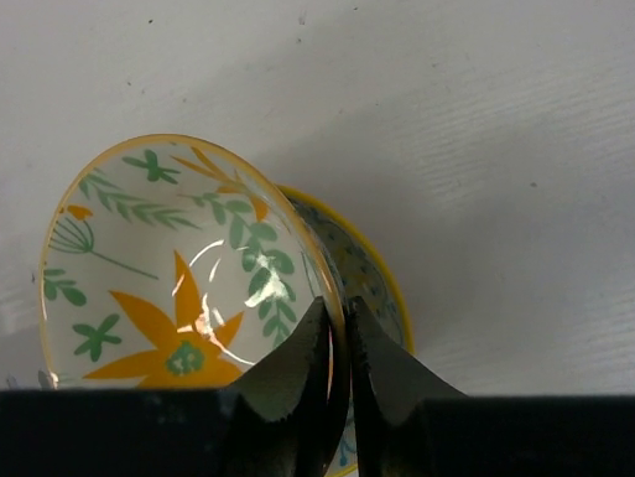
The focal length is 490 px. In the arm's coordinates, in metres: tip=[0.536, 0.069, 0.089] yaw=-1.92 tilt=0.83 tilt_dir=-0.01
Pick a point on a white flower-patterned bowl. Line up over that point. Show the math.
White flower-patterned bowl: pixel (182, 266)
Where the gripper would land: (397, 265)
Gap right in the picture ≈ -0.075 m
Gap up in the picture ≈ 0.004 m
Picture right, in the arm's axes = (cos(yaw), sin(yaw)) = (cos(-1.92), sin(-1.92)) = (-0.342, -0.940)
Picture up, in the arm's axes = (-sin(yaw), cos(yaw)) = (0.940, -0.342)
Move = gap right · picture right + gap up · picture up = -0.075 · (-0.342, -0.940) + 0.004 · (0.940, -0.342) = (0.029, 0.069) m
New position = tip + move = (0.536, 0.069) + (0.029, 0.069) = (0.565, 0.138) m
Distance to move = √(0.029² + 0.069²) = 0.075 m
Lined up to begin with (within 0.02 m)? 0.075 ≥ 0.02, so no
